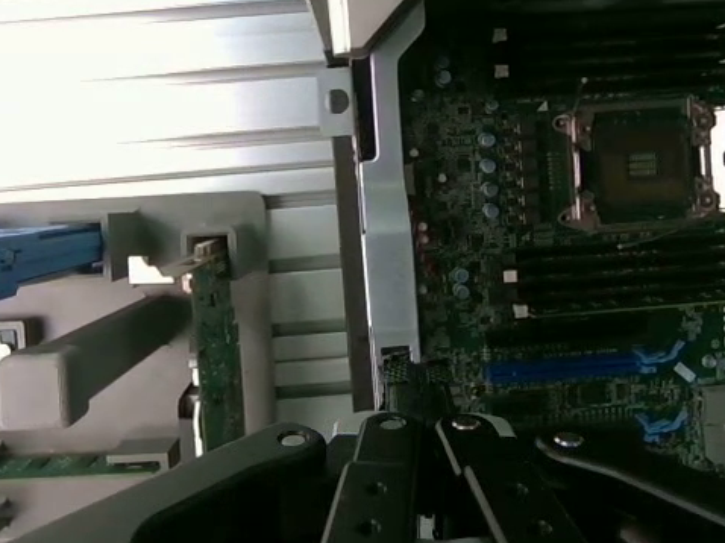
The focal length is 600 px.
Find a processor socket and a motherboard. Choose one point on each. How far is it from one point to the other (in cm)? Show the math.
Processor socket: at (637, 153), depth ≈ 35.0 cm
Motherboard: at (637, 191), depth ≈ 35.1 cm
Gap in the image plane ≈ 2.2 cm
Depth gap = 35.1 - 35.0 = 0.1 cm
Total distance = sqrt(gap in the image plane^2 + depth gap^2) = sqrt(2.2^2 + 0.1^2) = 2.2 cm
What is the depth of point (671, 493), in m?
0.083
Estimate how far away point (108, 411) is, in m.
0.366
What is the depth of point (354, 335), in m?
0.356
